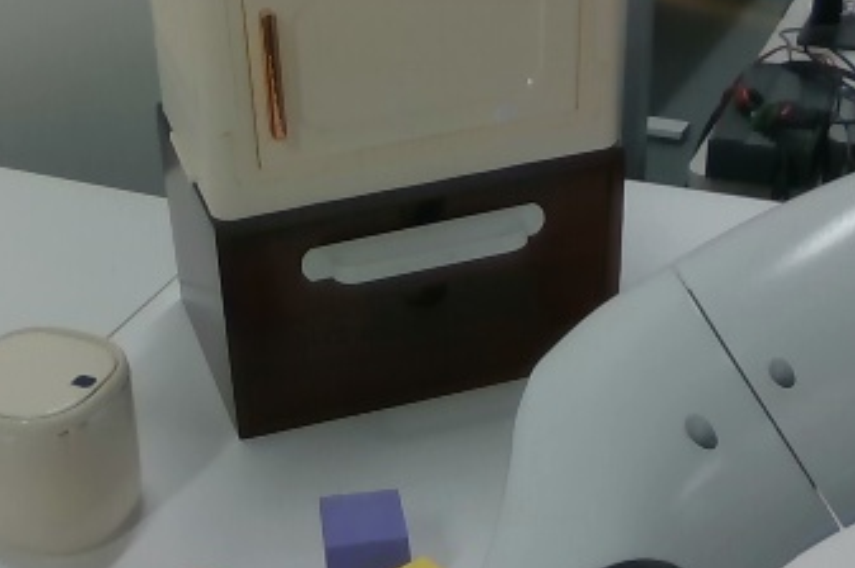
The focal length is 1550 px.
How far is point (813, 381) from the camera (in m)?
0.491
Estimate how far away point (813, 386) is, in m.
0.491
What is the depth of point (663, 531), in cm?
49.2
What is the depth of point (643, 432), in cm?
50.2
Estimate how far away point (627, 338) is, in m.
0.523
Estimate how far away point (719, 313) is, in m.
0.507
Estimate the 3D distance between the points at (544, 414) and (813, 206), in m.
0.113
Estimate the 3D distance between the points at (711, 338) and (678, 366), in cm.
1.4
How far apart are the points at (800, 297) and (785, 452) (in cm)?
5.0
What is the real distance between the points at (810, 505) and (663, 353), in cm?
6.9
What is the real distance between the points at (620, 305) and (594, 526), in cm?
8.7
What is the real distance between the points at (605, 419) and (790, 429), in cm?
5.8
